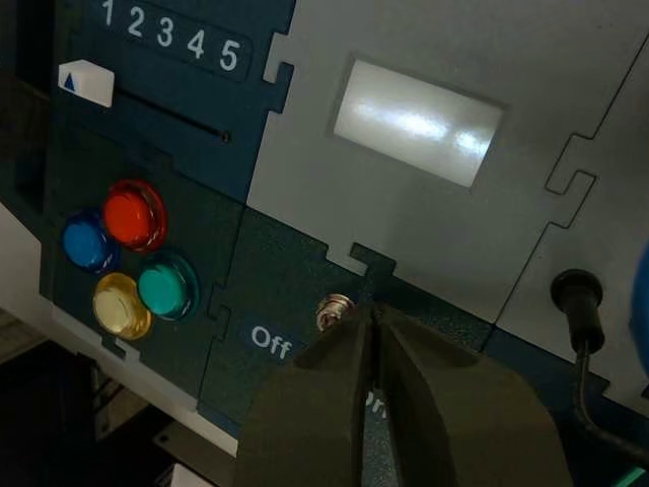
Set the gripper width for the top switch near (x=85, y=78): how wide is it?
14 millimetres.
